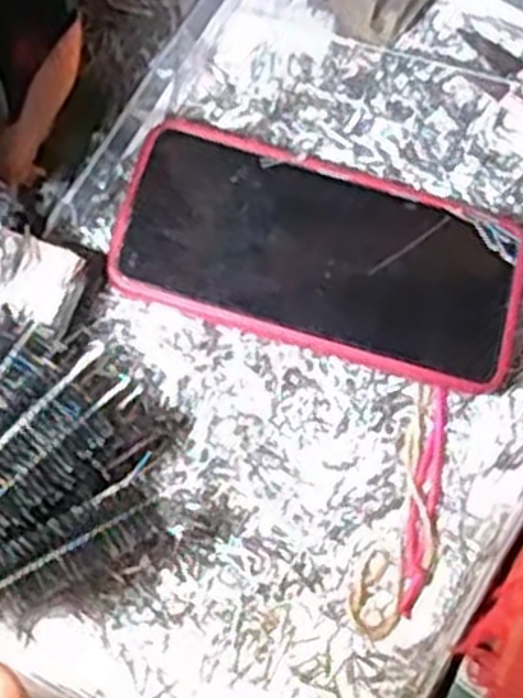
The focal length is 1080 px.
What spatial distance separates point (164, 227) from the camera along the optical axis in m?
0.420

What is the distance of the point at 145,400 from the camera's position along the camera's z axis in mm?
413

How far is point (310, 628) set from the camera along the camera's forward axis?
0.407 m

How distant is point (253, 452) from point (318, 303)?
0.064m

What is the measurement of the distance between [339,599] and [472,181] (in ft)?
0.603

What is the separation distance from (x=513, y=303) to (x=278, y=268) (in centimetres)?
9.8

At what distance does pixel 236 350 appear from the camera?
42.3 cm

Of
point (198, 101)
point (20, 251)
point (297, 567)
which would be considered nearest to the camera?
point (20, 251)

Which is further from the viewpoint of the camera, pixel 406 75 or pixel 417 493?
pixel 406 75

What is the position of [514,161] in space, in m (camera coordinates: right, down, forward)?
(0.109, -0.080, 0.463)

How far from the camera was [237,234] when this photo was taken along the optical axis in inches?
16.65

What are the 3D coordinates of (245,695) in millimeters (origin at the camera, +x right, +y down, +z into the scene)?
(-6, 129, 400)

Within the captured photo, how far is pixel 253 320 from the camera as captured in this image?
414mm

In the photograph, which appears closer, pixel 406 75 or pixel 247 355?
pixel 247 355

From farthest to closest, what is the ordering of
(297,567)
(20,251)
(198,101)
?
1. (198,101)
2. (297,567)
3. (20,251)

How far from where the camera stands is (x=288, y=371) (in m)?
0.427

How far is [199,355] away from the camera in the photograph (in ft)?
1.377

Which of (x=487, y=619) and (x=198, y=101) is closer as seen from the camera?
(x=487, y=619)

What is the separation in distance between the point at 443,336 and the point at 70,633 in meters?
0.182

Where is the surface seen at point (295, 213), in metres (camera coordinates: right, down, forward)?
(0.014, -0.054, 0.429)

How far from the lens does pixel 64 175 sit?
1.484 feet

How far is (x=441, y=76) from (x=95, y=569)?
0.838 feet

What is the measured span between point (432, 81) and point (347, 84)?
0.038m
